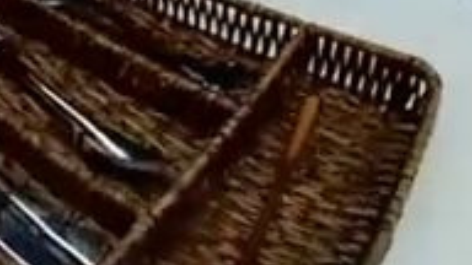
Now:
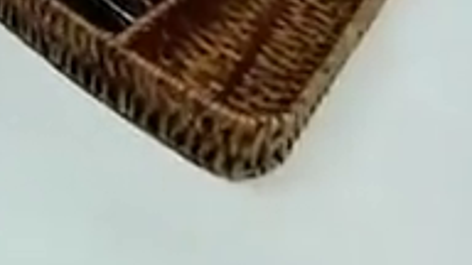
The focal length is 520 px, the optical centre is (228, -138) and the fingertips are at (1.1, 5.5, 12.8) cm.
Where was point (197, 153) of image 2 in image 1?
out of view
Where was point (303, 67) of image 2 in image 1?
out of view
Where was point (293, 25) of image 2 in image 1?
[287, 239]
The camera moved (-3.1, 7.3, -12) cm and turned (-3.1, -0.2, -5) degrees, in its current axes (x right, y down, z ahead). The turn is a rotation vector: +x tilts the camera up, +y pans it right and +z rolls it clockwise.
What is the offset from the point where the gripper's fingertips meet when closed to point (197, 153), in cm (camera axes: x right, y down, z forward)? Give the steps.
In image 1: out of view, so can't triangulate
Estimated depth: about 23.8 cm
Right of the camera: about -1.6 cm
Down from the camera: about 15.1 cm
Offset = (right, down, depth) - fingertips = (-1.6, 15.1, 23.8) - (1.1, 5.5, 12.8) = (-2.7, 9.6, 11.0) cm
Would the fingertips close on that exact spot? no
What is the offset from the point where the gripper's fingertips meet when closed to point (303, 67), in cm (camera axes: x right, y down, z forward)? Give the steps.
In image 1: out of view, so can't triangulate
Estimated depth: about 31.0 cm
Right of the camera: about 4.7 cm
Down from the camera: about 13.1 cm
Offset = (right, down, depth) - fingertips = (4.7, 13.1, 31.0) - (1.1, 5.5, 12.8) = (3.6, 7.6, 18.2) cm
Would the fingertips close on that exact spot? no
